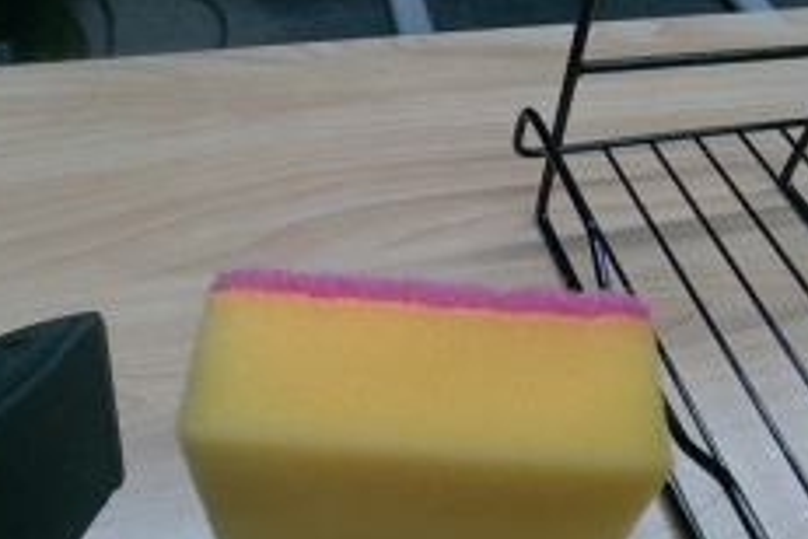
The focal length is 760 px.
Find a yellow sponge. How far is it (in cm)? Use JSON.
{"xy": [424, 470], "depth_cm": 10.6}
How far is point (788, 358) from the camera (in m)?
0.252
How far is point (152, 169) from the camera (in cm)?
28.7
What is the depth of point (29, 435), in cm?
7.1
